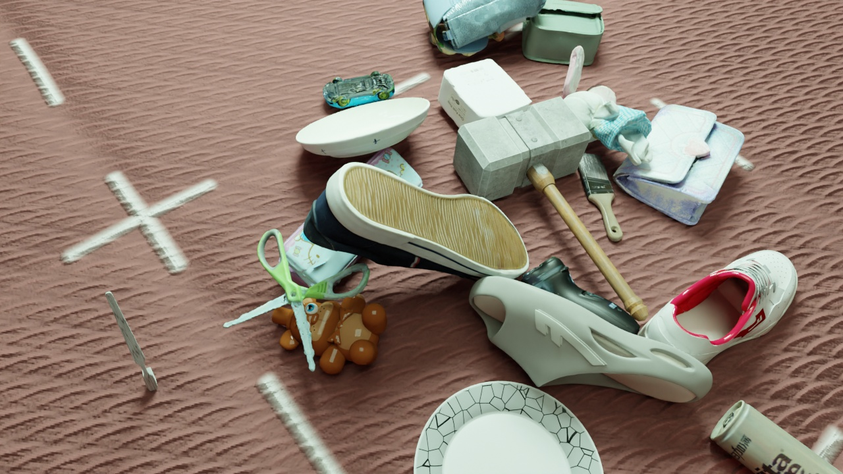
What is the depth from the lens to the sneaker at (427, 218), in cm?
68.5
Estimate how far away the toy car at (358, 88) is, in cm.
89.2
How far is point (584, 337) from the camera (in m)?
0.600
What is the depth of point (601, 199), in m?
0.816
